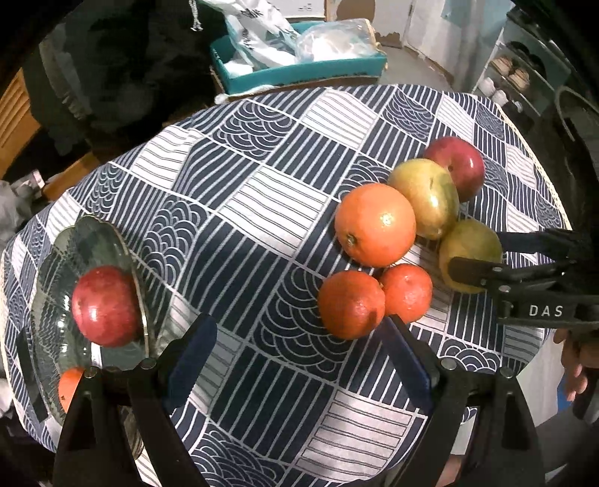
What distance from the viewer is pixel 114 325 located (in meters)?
0.119

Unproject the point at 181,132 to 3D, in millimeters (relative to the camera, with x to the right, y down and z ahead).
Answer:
(-133, -137, 212)

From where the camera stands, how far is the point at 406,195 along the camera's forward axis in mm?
159

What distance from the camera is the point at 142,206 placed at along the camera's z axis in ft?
0.648

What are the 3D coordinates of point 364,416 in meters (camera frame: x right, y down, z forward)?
(0.050, 0.123, 0.135)

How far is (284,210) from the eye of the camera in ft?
0.645

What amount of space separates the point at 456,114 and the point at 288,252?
353mm

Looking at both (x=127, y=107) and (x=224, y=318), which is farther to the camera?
(x=127, y=107)

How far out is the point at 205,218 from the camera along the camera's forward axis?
0.568ft

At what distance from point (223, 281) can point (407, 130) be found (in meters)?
0.278

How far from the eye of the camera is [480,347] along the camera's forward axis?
14.6cm

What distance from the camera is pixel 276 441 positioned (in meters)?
0.120

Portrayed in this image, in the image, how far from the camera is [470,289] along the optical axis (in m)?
0.136

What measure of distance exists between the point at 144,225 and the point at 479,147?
0.461m

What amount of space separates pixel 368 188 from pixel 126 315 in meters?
0.198

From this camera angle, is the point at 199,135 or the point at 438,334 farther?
the point at 199,135

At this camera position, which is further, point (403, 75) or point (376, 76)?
point (403, 75)

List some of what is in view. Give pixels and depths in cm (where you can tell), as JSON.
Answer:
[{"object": "red apple", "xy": [459, 167], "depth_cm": 16.9}, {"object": "teal box", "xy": [300, 71], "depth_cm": 32.8}, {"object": "glass bowl", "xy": [52, 311]}, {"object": "orange", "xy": [69, 386]}]
